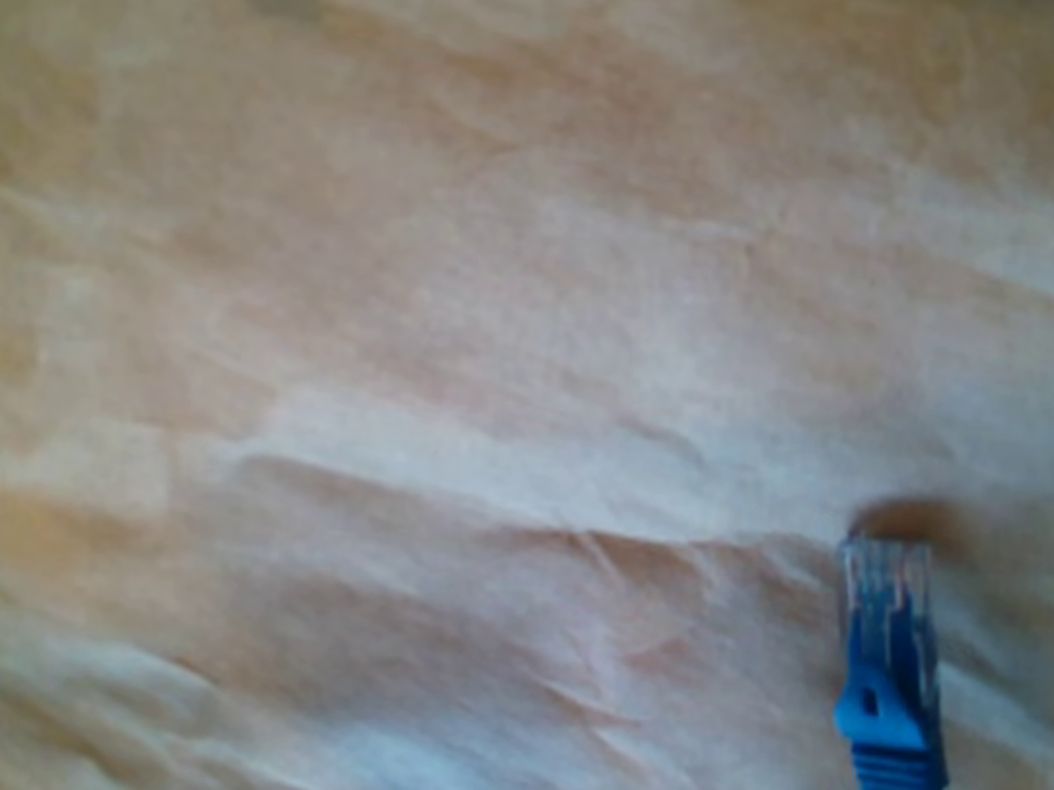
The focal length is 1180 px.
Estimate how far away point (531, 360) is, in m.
0.164
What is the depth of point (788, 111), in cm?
13.3
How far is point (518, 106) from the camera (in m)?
0.143
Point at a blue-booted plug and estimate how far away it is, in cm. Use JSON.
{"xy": [889, 668], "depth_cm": 15.9}
